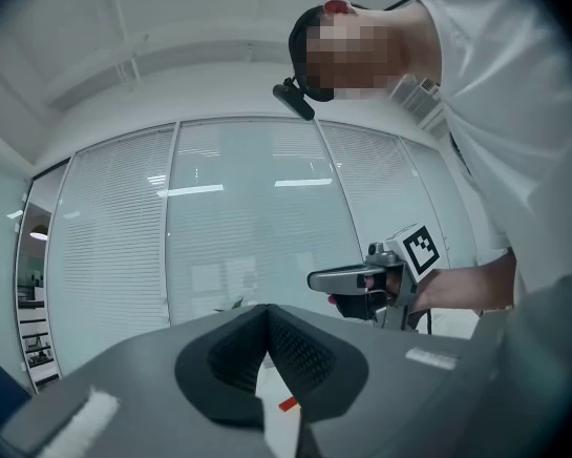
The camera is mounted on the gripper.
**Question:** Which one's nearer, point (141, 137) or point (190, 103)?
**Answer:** Point (141, 137)

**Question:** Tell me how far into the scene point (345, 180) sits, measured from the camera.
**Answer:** ~1.060 m

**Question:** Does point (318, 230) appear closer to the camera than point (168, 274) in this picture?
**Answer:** No

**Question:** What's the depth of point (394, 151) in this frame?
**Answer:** ~1.350 m

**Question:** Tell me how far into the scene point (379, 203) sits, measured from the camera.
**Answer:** ~1.080 m

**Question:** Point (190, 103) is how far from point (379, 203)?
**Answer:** ~1.709 m

